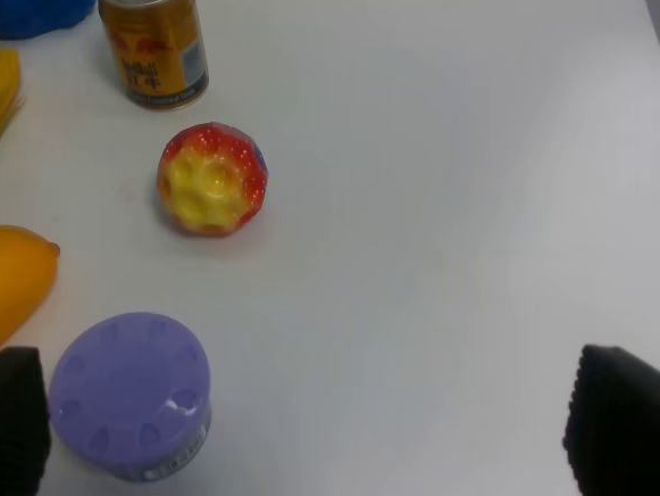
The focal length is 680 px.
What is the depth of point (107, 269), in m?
0.43
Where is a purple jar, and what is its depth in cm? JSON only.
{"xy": [131, 382], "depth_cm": 30.9}
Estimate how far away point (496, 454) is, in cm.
35.2
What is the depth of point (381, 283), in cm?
41.7
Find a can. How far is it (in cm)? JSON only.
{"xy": [149, 13], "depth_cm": 42.2}
